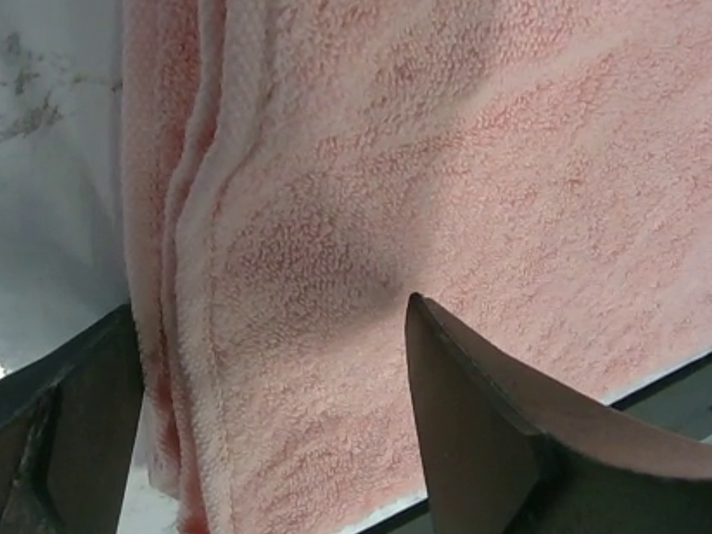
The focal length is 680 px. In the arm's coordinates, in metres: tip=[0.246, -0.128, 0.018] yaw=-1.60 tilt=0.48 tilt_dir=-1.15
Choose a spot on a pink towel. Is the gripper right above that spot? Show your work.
Pink towel: at (486, 57)
Where the gripper would land: (271, 308)
Error right in the image ≈ 0.038 m
Error up in the image ≈ 0.055 m
Image right, in the arm's axes = (cos(yaw), sin(yaw)) = (cos(-1.60), sin(-1.60)) = (-0.029, -1.000)
Image up, in the arm's axes = (-sin(yaw), cos(yaw)) = (1.000, -0.029)
Move = error right * image right + error up * image up = 0.038 * (-0.029, -1.000) + 0.055 * (1.000, -0.029) = (0.054, -0.040) m
Goal = tip + move = (0.246, -0.128) + (0.054, -0.040) = (0.300, -0.168) m
Distance to move = sqrt(0.054^2 + (-0.040)^2) = 0.067 m
Lined up (within 0.02 m)? 0.067 >= 0.02, so no
